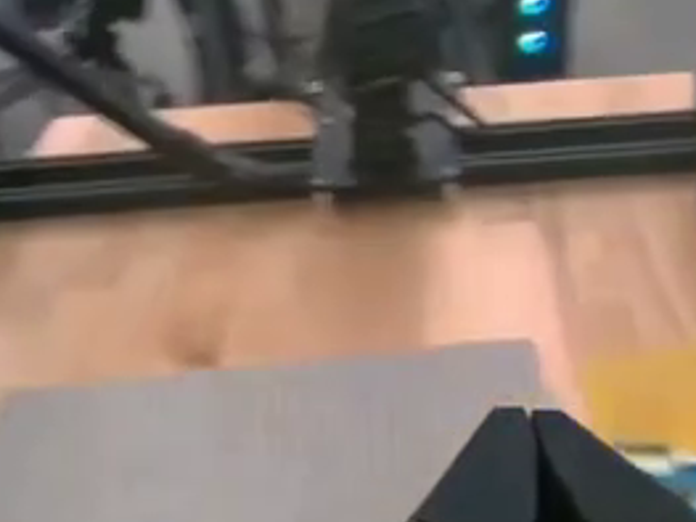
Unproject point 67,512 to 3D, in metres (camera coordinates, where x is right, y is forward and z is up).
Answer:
(-0.158, 0.500, -0.144)

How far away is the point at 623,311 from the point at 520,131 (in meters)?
0.238

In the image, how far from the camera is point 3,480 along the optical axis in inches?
20.75

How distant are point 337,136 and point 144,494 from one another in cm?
37.8

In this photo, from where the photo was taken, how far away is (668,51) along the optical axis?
9.289 ft

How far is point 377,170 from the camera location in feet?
2.391

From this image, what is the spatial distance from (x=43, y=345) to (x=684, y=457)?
1.443ft

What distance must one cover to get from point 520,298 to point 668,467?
0.193 meters

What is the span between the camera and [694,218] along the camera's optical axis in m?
0.662

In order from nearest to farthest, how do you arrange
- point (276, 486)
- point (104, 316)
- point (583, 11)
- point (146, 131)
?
point (276, 486) → point (104, 316) → point (146, 131) → point (583, 11)

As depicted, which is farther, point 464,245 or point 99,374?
point 464,245

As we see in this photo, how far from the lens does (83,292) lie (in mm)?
676

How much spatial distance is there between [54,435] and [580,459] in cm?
51.9

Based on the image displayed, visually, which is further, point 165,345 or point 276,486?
point 165,345

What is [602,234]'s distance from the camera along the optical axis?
66.0cm

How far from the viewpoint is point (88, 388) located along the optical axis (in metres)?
0.587

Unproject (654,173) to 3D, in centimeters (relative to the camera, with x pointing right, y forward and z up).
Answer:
(26.6, 72.2, 7.6)

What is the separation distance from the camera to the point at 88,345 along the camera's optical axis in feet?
2.047

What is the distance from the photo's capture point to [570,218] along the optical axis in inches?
26.87

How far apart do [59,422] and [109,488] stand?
0.075m

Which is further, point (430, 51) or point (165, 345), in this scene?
point (430, 51)

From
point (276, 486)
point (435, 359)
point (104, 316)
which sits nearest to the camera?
point (276, 486)

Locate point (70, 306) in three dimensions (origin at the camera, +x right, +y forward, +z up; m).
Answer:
(-0.204, 0.665, -0.035)
